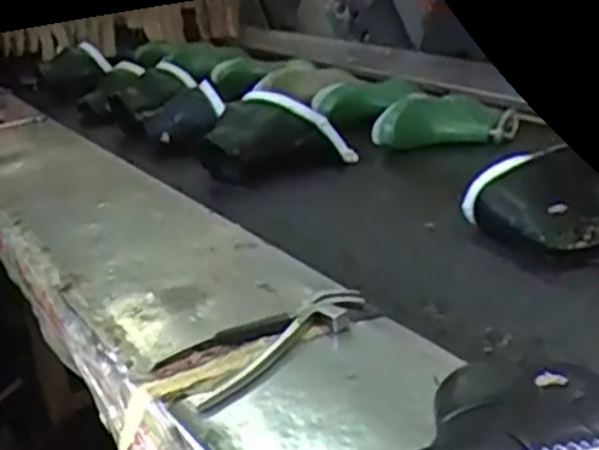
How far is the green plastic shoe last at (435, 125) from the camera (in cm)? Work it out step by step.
Endpoints: (374, 122), (498, 121)
Real size ≈ 20.7 cm
Apparent size = √((498 − 374)² + (122 − 121)²) = 124 px
Focal length ≈ 790 px
Distance from the camera = focal length × real size / apparent size = 790 × 20.7 / 124 = 131.9 cm
